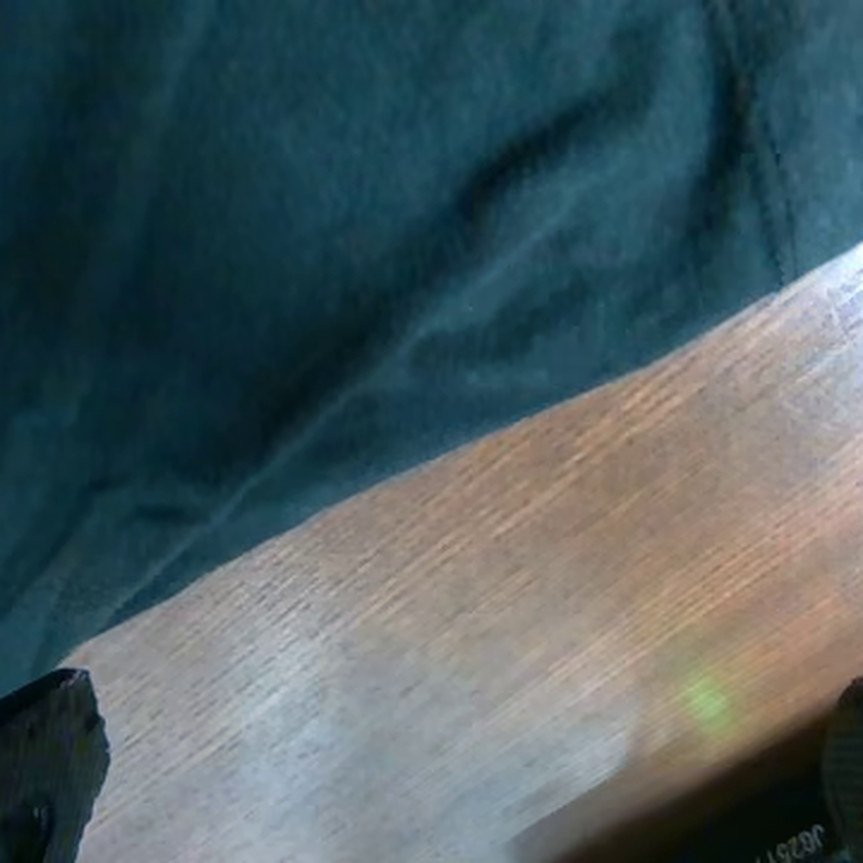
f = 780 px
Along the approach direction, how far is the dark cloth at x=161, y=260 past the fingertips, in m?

0.070 metres

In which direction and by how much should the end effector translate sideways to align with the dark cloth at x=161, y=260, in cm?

5.6 centimetres left

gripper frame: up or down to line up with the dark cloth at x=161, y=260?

up

